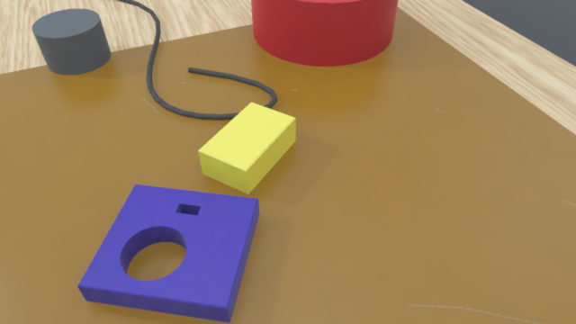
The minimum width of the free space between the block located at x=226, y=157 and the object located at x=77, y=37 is 14 centimetres.
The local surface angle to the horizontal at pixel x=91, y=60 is 90°.
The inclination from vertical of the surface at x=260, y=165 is 0°.
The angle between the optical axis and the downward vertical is 47°.
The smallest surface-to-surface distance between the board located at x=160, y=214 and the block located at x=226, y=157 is 1 centimetre.
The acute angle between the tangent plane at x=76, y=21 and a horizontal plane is 0°.
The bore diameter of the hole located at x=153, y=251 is 3 centimetres.
